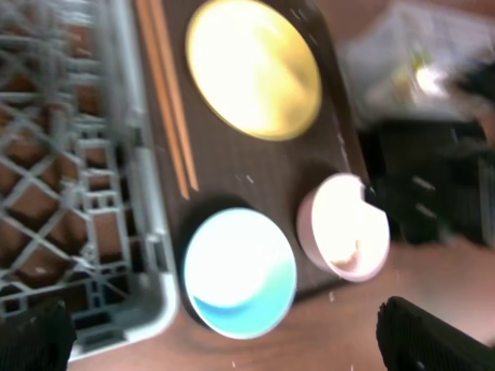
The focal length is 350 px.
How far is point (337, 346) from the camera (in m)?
0.424
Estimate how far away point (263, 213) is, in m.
0.411
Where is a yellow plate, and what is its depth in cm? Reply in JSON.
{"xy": [250, 57], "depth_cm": 44.4}
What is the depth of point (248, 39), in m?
0.446
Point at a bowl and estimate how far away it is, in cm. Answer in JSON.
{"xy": [241, 267], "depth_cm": 37.9}
